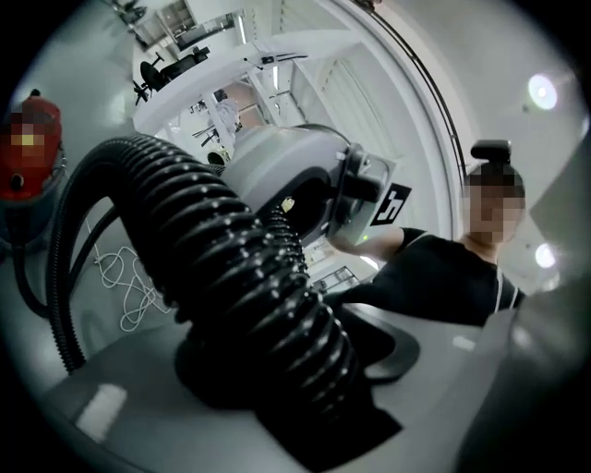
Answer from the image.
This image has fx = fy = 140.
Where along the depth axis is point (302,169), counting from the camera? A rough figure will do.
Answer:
~0.09 m.
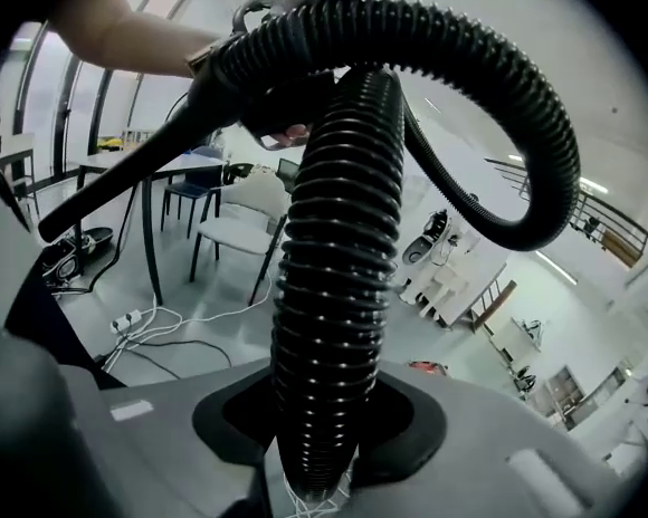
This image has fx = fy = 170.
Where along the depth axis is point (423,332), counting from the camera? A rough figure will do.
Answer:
~1.83 m.
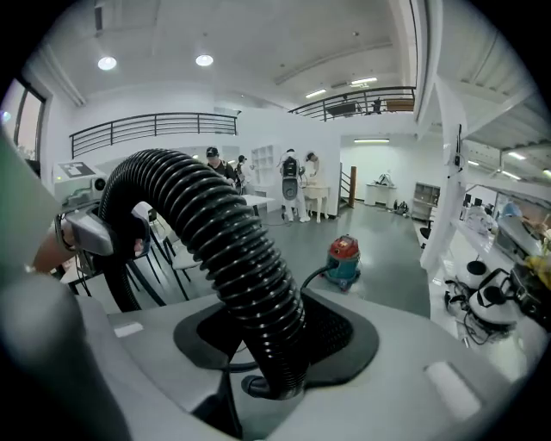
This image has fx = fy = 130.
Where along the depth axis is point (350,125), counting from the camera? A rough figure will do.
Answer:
~3.21 m.
